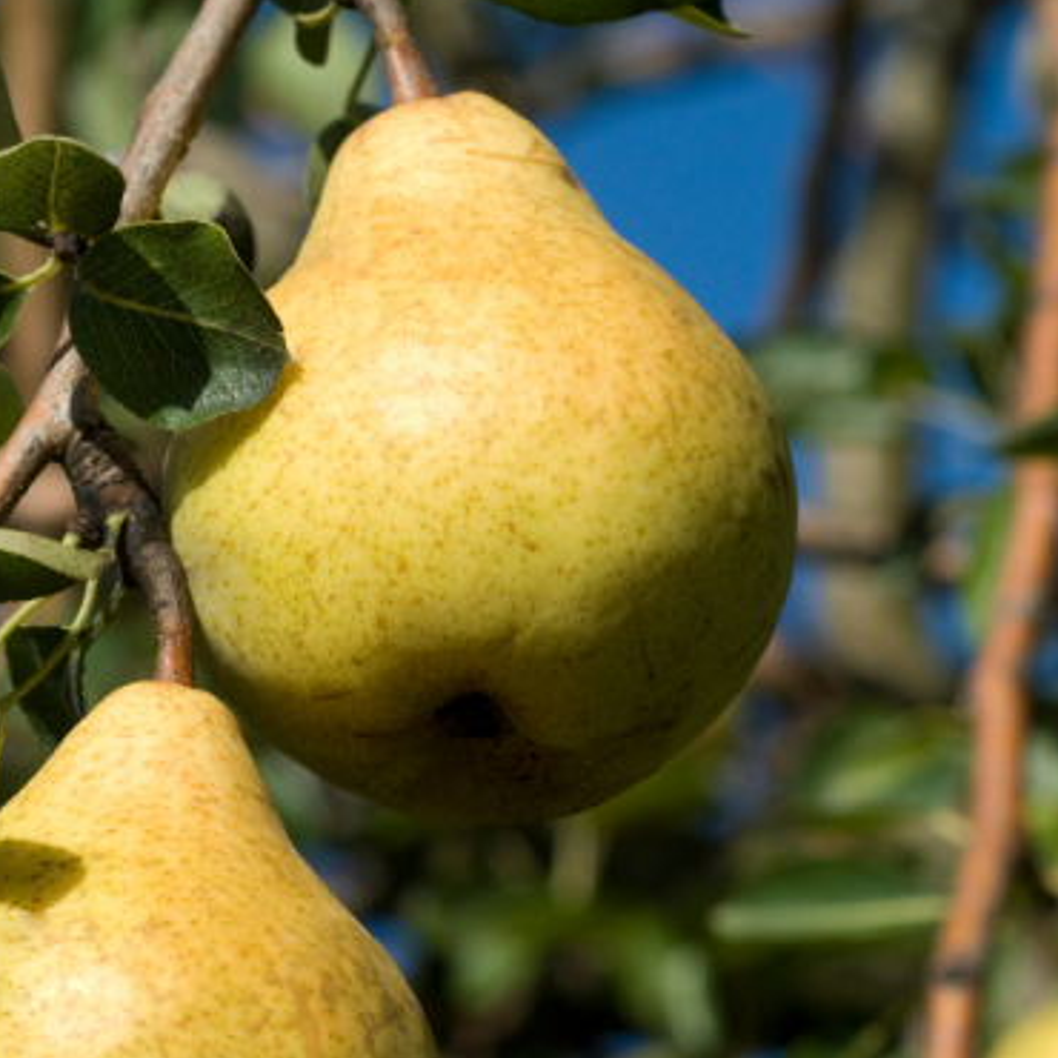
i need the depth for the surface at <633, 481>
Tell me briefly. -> The distance between the lens and the surface at <633, 481> is 0.398 m.
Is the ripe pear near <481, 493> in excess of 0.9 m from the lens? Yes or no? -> No
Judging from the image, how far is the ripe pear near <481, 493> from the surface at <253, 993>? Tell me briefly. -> The distance of the ripe pear near <481, 493> from the surface at <253, 993> is about 0.073 m.
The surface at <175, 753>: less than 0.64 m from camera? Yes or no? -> Yes
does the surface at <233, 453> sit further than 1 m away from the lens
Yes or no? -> No
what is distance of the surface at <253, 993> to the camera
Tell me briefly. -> The surface at <253, 993> lies at roughly 0.369 m from the camera.
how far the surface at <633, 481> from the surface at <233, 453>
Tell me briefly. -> Measured in 3D, the distance from the surface at <633, 481> to the surface at <233, 453> is 0.056 m.
